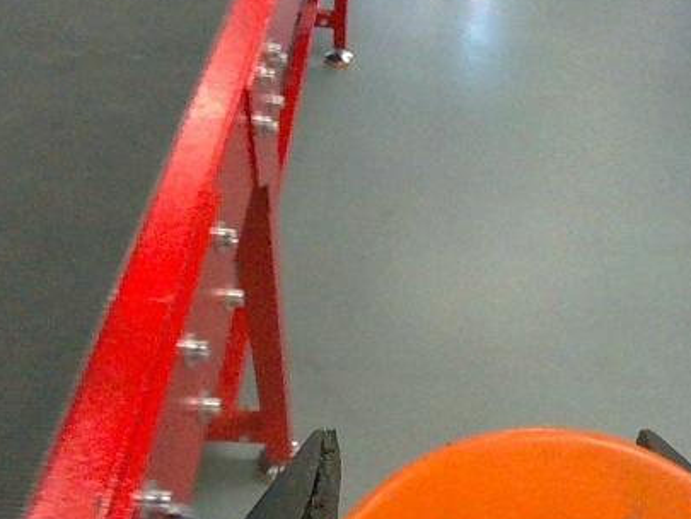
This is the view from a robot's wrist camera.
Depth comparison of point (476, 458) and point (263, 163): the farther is point (263, 163).
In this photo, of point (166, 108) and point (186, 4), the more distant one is point (186, 4).
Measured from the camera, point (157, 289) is 0.36 m away.
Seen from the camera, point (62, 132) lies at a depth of 0.47 m.
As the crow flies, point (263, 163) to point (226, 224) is 0.15 m.
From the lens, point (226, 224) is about 0.45 m away.
